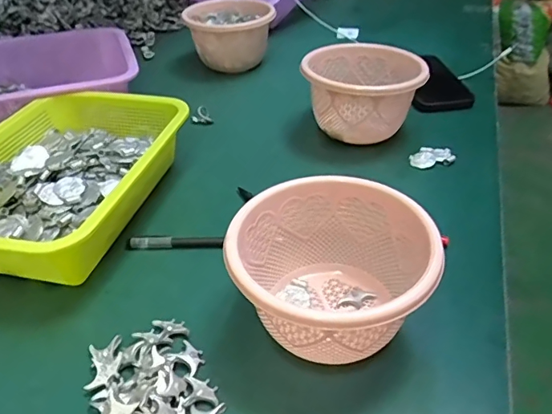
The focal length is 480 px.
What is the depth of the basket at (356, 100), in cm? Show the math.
Edge pixels: (300, 72), (429, 72)
True span ≈ 16.4 cm
Span in the image = 429 − 300 = 129 px
Depth = focal length × true span / span in the image = 480 × 16.4 / 129 = 61.0 cm
